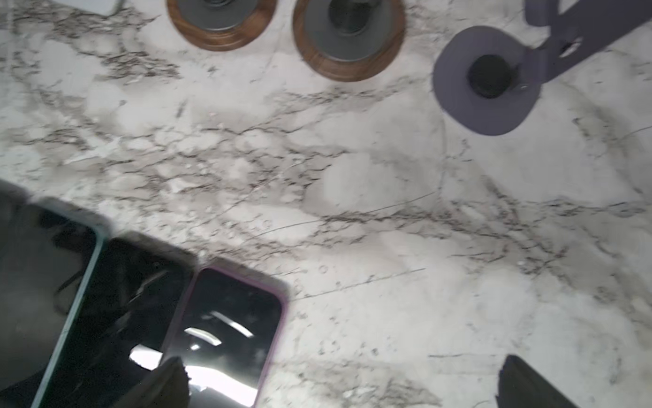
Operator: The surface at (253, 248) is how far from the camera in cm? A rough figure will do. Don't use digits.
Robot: Twenty-four centimetres
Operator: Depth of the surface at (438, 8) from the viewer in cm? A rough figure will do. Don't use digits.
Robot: Twenty-five centimetres
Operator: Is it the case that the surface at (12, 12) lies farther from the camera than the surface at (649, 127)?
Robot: Yes
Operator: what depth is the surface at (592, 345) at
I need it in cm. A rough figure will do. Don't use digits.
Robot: Twenty-two centimetres
